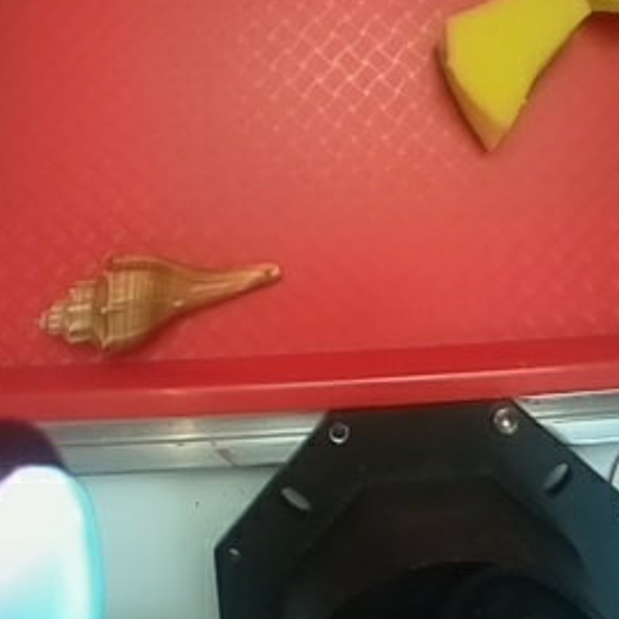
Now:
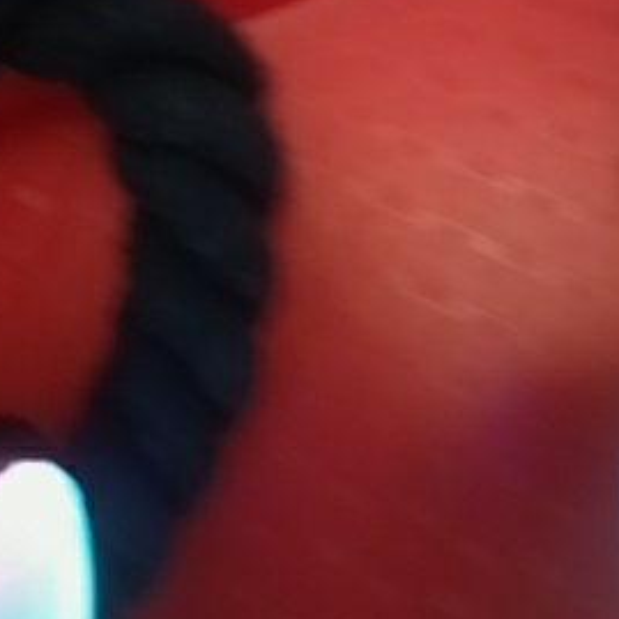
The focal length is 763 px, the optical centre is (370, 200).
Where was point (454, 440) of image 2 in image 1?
out of view
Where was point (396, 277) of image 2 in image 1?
out of view
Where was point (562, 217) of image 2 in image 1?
out of view
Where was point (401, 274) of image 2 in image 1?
out of view
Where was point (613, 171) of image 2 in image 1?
out of view
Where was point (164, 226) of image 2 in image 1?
out of view
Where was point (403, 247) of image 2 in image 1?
out of view
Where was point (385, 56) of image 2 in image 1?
out of view
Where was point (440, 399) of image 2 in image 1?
out of view
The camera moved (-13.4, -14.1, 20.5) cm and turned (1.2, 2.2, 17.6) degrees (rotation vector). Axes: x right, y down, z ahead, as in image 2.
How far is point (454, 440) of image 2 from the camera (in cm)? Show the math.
In image 1: out of view, so can't triangulate
Depth by eye ≈ 8.9 cm
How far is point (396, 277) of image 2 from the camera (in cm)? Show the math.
In image 1: out of view, so can't triangulate
Depth by eye ≈ 9.1 cm
